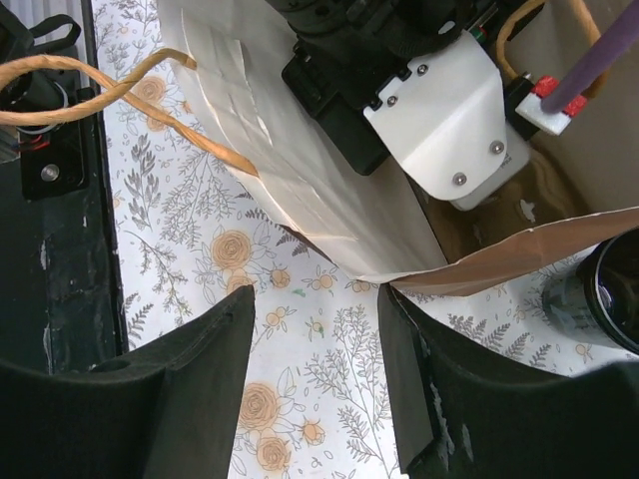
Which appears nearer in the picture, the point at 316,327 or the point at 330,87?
the point at 330,87

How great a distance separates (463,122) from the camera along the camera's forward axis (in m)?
0.165

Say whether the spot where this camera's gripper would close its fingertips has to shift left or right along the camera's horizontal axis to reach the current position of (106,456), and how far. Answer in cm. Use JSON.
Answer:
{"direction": "left", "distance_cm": 2.8}

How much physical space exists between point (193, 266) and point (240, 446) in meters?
0.170

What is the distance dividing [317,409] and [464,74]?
0.944ft

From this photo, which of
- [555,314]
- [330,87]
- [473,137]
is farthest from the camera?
[555,314]

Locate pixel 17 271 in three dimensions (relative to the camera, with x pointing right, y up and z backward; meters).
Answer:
(-0.310, -0.029, -0.398)

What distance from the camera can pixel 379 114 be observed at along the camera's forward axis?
0.650 ft

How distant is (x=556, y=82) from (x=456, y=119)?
1.51 inches

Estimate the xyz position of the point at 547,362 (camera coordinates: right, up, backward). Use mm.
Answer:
(199, -104, -339)

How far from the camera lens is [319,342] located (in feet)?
1.175

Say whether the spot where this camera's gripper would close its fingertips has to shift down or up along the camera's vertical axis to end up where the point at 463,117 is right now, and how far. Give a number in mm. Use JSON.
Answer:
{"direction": "up", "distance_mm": 72}

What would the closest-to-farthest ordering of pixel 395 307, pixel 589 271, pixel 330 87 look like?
pixel 395 307
pixel 330 87
pixel 589 271

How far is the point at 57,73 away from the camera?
0.451 m

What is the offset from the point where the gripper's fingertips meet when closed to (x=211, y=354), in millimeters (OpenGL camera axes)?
(-24, -6, 59)

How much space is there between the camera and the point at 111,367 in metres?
0.073

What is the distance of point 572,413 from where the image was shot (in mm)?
41

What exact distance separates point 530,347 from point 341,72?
0.286m

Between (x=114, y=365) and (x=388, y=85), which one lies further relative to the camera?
(x=388, y=85)

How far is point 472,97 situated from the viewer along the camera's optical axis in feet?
0.534

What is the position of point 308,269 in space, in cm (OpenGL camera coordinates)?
(-1.1, -2.5, -37.6)

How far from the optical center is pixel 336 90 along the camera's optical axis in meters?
0.232

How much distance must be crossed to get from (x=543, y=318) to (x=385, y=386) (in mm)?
154

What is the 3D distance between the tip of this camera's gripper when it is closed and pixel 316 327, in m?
0.220

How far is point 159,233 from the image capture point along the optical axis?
1.302ft

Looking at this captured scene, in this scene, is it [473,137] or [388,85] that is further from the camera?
[388,85]

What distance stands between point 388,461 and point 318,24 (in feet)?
1.073
